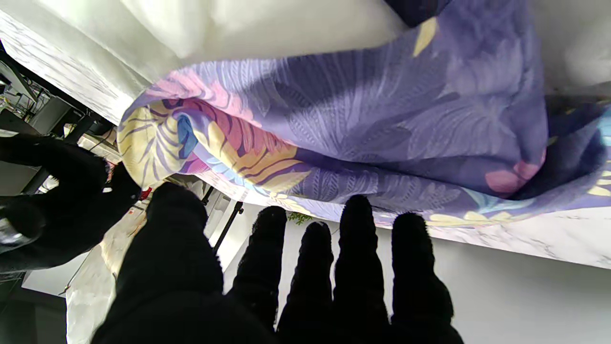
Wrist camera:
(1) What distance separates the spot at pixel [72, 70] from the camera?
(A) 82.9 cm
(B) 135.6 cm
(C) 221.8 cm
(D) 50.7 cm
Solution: (D)
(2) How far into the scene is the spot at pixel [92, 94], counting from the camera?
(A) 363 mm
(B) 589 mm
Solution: (B)
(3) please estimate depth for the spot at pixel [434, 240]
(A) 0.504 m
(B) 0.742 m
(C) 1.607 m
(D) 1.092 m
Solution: (A)
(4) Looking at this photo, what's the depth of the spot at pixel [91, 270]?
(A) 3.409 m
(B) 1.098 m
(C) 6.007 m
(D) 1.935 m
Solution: (D)
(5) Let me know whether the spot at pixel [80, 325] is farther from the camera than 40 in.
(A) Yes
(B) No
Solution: (A)
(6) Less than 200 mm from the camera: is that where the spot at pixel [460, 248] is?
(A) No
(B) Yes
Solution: (A)
